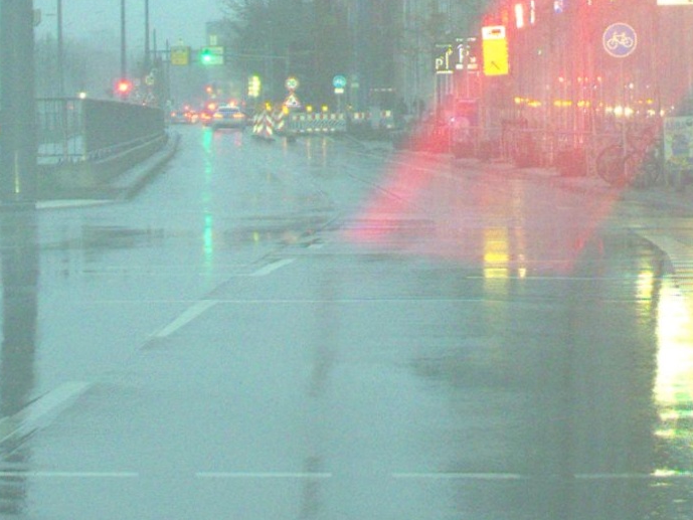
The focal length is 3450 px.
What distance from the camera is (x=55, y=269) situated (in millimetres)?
45458

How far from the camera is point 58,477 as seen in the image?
1292 cm

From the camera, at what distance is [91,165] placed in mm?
52652

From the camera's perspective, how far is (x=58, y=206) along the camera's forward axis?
43512 millimetres

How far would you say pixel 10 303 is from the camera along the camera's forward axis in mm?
44738

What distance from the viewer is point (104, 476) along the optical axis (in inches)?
510

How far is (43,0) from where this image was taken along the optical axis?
1799 inches
